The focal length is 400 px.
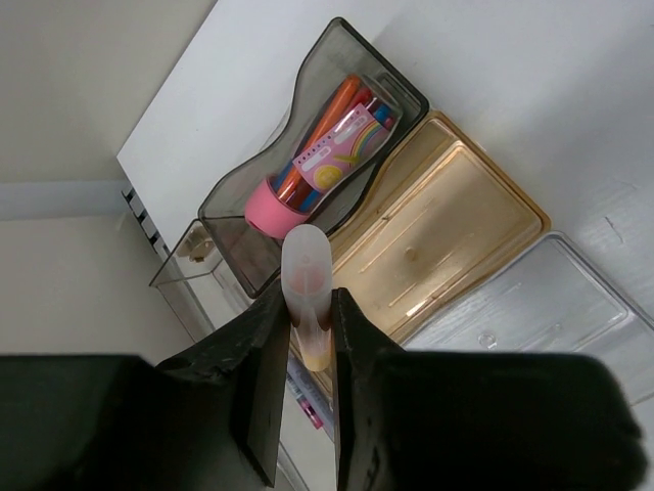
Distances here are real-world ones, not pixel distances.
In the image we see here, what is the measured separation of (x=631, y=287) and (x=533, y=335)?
57 millimetres

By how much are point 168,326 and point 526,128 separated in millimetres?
360

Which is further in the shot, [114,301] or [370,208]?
[114,301]

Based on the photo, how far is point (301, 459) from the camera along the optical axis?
346mm

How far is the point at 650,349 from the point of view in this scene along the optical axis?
0.217m

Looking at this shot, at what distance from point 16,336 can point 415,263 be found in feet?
1.017

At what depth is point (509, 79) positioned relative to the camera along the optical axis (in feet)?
0.775

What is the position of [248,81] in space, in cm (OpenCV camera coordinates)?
(-6.4, -13.8, 32.9)

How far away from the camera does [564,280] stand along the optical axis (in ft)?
0.764

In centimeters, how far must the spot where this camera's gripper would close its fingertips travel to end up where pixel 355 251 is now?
14.9

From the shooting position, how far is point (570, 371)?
0.114ft

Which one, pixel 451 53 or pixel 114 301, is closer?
pixel 451 53

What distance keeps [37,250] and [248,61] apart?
0.837 feet

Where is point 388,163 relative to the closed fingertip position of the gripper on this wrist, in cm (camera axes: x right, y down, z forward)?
(3.9, -6.2, 6.2)

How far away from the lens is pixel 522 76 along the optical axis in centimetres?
23.2

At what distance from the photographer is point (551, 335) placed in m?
0.240

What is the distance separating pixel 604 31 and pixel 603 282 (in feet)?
0.445

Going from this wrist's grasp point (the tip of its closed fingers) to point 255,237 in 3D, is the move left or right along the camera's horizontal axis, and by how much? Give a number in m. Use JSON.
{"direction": "left", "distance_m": 0.048}

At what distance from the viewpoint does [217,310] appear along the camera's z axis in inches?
14.65

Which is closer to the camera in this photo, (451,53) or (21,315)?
(451,53)

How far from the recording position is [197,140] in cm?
36.4

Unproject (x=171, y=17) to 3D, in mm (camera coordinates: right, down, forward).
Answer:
(-129, -191, 328)

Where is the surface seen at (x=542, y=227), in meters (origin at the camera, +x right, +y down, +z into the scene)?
(0.096, -0.010, 0.178)

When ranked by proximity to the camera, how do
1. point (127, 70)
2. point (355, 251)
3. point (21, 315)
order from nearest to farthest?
point (355, 251) < point (21, 315) < point (127, 70)

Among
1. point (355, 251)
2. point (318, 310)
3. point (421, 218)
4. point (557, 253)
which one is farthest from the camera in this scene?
point (355, 251)

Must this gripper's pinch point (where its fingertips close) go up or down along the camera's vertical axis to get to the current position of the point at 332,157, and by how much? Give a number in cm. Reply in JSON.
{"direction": "up", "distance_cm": 7.4}

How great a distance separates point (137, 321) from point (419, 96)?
332 millimetres
